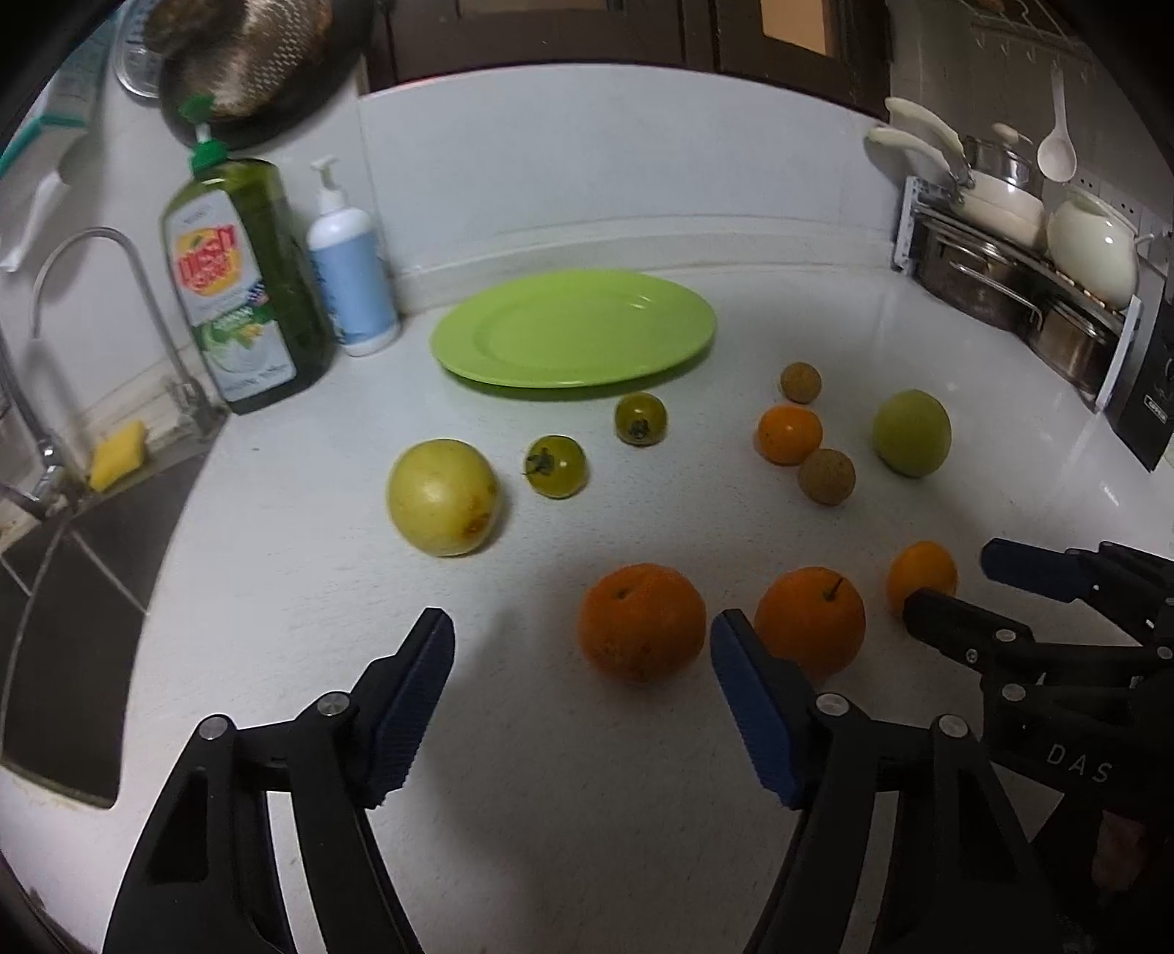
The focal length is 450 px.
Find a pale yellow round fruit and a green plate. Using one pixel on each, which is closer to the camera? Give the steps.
Pale yellow round fruit: pixel (442, 488), depth ≈ 16.9 cm
Green plate: pixel (560, 329), depth ≈ 34.3 cm
Comparison: 16.9 < 34.3
Closer: pale yellow round fruit
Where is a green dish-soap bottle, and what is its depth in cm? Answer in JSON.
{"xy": [242, 276], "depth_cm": 24.0}
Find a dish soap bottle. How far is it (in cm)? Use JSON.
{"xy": [344, 253], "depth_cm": 28.9}
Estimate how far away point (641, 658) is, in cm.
12.8
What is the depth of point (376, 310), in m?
0.338
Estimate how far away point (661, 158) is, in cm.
38.1
